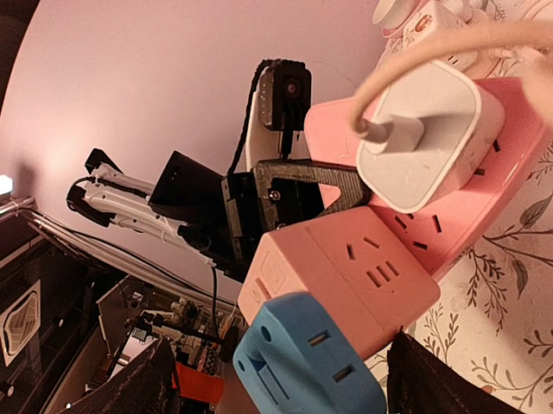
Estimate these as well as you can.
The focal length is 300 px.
Suppose a robot must pull the white charger, not push it, so it lines up with the image centre. Which side of the white charger should the gripper hold, right or left? -> left
Suppose the white charger leans over sideways onto the blue plug. Which side of the white charger should be propped, right or left, camera's view? -> left
Which has less clearance from the photo's top edge, the pink cube adapter or the white charger? -> the white charger
If the only one of the white charger and the pink cube adapter left unmoved is the one nearest the lens, is the pink cube adapter left unmoved? -> no
